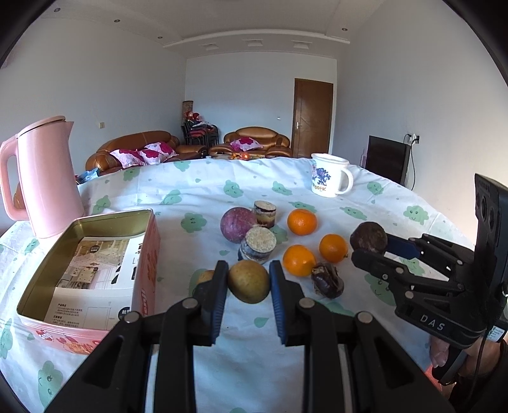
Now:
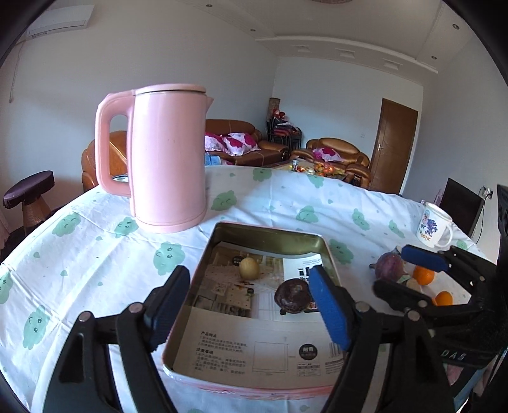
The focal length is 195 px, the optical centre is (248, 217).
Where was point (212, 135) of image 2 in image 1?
[127, 151]
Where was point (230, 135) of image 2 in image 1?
[146, 147]
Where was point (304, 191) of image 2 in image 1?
[170, 177]
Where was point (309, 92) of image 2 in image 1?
[220, 88]
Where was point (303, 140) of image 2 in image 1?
[220, 136]
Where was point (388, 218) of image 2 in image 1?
[269, 180]
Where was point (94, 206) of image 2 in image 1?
[11, 236]
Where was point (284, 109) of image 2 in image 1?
[197, 110]
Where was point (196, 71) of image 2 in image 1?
[106, 90]
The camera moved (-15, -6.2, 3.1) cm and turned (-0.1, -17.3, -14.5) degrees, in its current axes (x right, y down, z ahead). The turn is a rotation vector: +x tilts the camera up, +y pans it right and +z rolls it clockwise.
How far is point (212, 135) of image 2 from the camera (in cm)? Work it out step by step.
In image 1: (127, 151)
Lens distortion: too large to triangulate
Depth ≈ 239.6 cm
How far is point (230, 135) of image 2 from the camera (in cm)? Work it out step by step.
In image 1: (146, 147)
Lens distortion: too large to triangulate
Depth ≈ 283.2 cm
